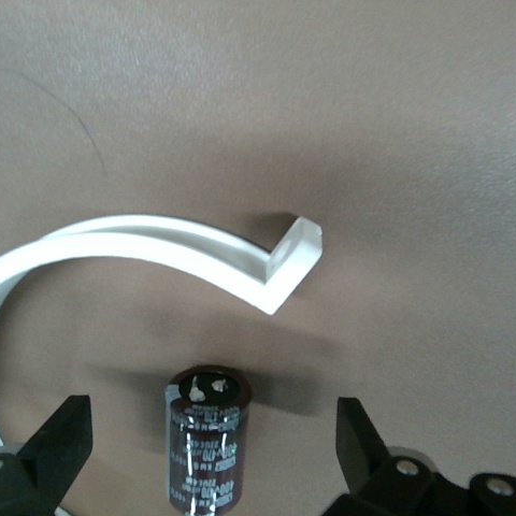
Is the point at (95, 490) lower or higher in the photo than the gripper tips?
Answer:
In the photo, the point at (95, 490) appears lower than the gripper tips.
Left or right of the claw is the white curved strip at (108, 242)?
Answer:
I'm going with left.
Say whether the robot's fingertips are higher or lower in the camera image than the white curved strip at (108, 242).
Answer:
In the camera image, the robot's fingertips appear lower than the white curved strip at (108, 242).
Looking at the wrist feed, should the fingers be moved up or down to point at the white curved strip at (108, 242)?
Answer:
Move the hand up.
